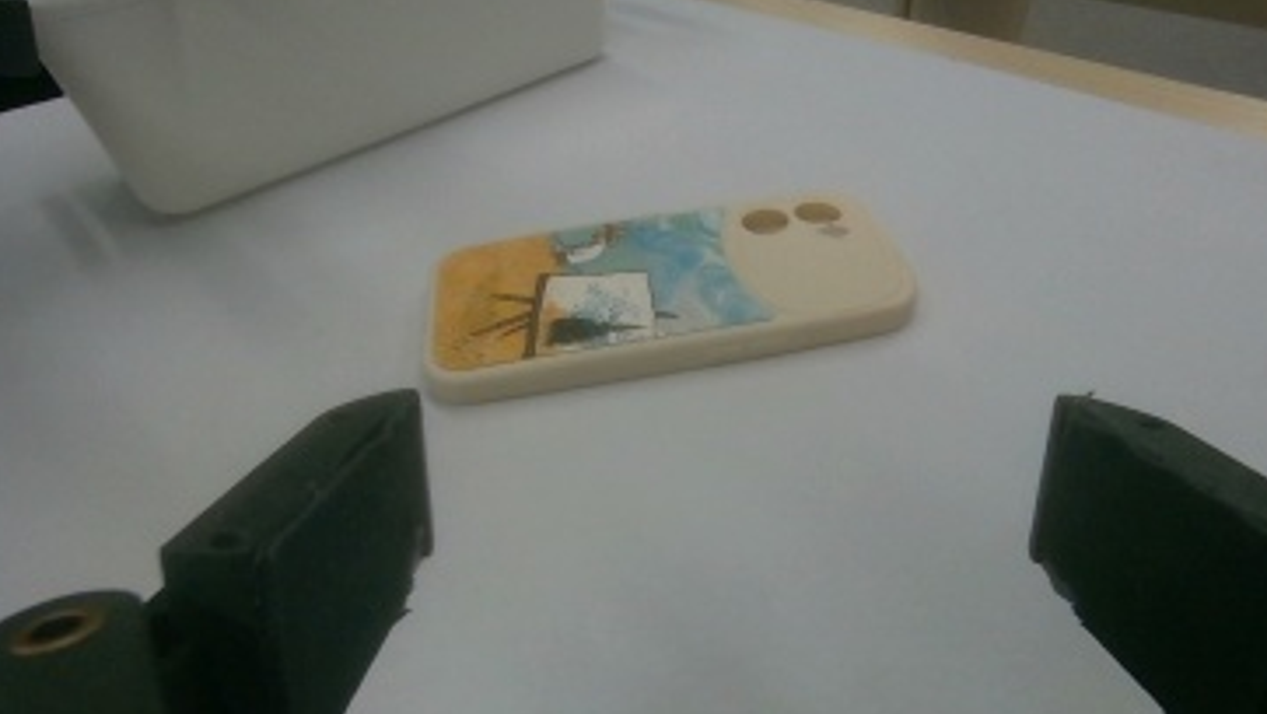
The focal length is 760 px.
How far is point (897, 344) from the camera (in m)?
0.25
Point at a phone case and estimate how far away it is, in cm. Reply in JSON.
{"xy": [652, 295], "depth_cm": 25.8}
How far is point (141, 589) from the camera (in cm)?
20.1
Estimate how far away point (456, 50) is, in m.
0.38
